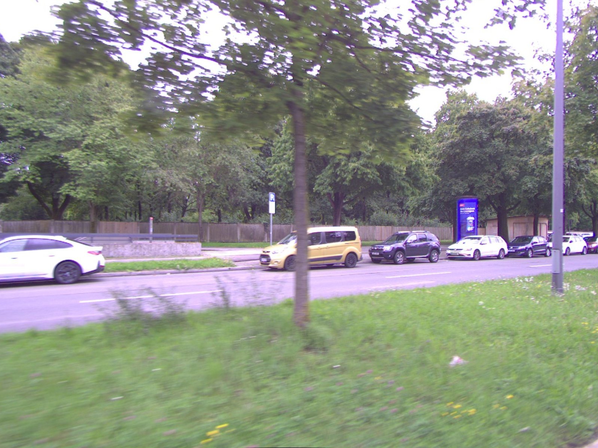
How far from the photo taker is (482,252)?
22458mm

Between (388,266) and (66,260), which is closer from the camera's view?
(66,260)

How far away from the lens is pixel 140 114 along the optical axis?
13.0 feet

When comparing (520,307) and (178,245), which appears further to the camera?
(178,245)

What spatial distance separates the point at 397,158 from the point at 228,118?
2256 mm

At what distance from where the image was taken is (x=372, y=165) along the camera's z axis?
75.8 ft

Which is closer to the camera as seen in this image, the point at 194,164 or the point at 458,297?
the point at 458,297

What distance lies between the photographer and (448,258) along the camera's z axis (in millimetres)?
20457

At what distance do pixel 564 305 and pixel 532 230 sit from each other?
158 ft

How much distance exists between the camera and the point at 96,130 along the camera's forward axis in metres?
22.4

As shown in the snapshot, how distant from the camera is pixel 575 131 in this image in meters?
9.80

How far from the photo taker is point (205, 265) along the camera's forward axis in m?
15.3

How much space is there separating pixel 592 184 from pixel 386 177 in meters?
20.7

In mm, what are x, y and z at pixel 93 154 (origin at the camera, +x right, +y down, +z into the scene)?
(-12675, -4112, 22398)

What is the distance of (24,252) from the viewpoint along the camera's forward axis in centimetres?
1050

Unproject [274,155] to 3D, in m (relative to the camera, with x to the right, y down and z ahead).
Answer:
(-1.72, -4.65, 26.18)

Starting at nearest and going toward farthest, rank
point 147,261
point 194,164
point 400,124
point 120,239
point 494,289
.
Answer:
point 400,124
point 494,289
point 147,261
point 120,239
point 194,164

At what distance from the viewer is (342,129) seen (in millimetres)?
4908

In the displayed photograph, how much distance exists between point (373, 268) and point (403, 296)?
8.00 meters

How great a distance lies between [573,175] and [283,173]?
69.7 feet

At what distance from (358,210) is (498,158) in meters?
43.5

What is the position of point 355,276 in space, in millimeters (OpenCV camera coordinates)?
(1750, 1581, 11552)

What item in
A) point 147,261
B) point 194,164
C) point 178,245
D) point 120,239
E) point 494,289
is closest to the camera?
point 494,289
